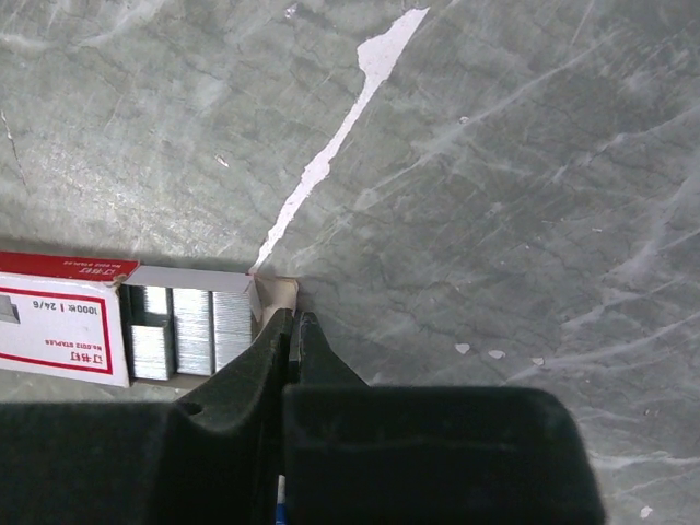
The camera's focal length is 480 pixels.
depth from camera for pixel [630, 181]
Roughly 13.5 centimetres.
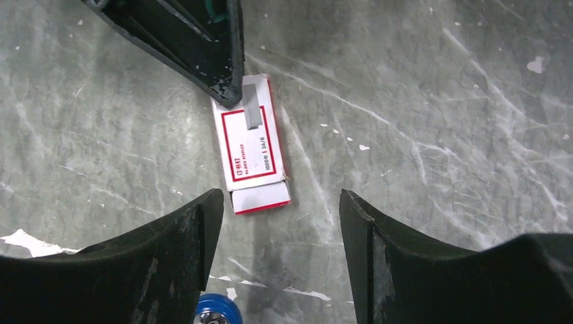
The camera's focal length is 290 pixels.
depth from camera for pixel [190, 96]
Roughly 19.6 centimetres.
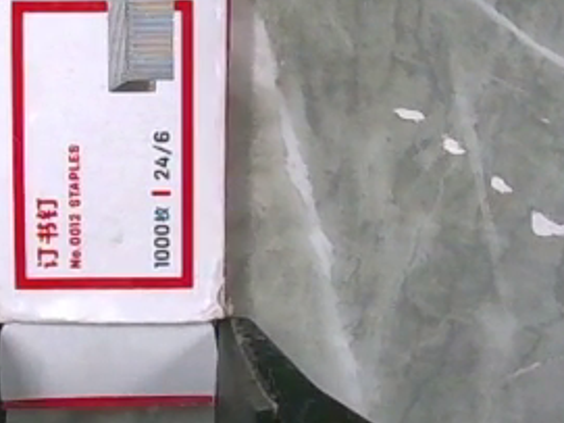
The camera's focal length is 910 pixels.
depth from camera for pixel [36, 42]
Roughly 13.0 centimetres.
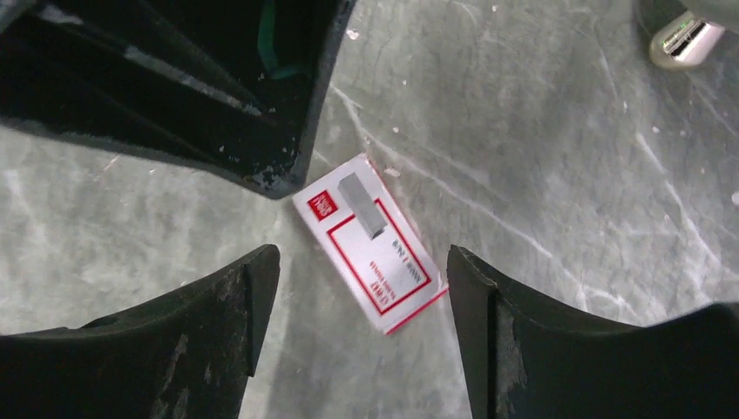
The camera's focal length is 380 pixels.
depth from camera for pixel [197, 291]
Roughly 9.7 centimetres.
